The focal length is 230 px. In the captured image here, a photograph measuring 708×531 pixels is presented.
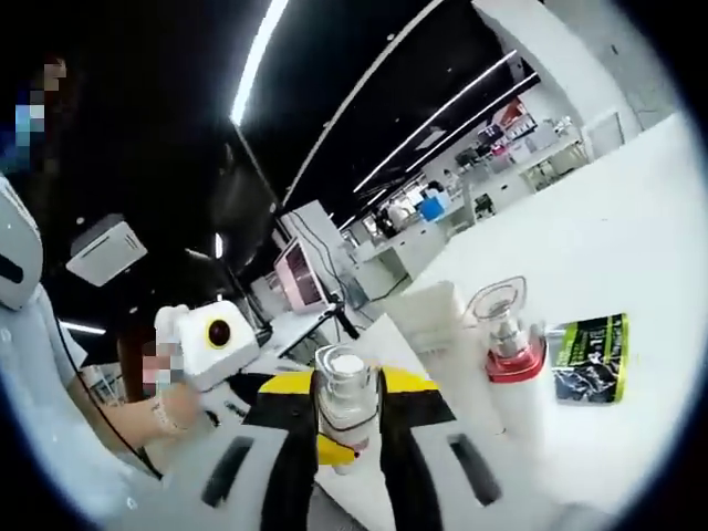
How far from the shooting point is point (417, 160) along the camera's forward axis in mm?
5037

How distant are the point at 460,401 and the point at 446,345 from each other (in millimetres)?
53

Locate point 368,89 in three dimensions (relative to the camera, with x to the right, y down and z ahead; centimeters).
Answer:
(23.7, -236.2, 246.4)

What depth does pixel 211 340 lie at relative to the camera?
156 millimetres

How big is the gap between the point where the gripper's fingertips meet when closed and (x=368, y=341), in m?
0.51

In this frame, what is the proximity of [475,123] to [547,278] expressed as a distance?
5.59 metres

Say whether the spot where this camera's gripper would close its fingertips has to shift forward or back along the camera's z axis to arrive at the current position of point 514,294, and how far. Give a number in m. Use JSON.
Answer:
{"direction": "back", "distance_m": 0.030}

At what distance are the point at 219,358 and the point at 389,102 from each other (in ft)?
12.71

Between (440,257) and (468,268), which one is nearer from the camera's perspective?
(468,268)

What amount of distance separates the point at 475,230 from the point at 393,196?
4.70 m

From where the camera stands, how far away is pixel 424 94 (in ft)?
9.85

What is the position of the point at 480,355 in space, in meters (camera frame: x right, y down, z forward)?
(0.080, 0.056, 0.120)

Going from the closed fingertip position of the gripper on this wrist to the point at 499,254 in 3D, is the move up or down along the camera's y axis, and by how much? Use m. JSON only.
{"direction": "up", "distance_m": 0.084}

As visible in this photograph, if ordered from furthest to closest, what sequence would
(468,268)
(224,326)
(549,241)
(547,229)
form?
(468,268)
(547,229)
(549,241)
(224,326)

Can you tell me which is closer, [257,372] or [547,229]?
[257,372]

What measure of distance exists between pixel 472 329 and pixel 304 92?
290.6cm

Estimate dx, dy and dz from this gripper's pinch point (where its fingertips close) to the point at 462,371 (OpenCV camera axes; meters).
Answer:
(0.062, 0.014, 0.001)

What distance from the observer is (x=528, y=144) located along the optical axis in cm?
185.3

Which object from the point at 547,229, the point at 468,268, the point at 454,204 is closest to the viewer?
the point at 547,229

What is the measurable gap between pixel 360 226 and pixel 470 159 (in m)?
3.03

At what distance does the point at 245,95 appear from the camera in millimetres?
1402

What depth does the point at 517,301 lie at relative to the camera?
0.09m

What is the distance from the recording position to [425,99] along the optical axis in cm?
313.8

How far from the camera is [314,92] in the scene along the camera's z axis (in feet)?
7.14

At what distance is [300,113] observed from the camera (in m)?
2.43

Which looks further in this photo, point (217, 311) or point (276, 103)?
point (276, 103)

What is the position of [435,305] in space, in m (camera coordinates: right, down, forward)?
(0.049, 0.024, 0.130)
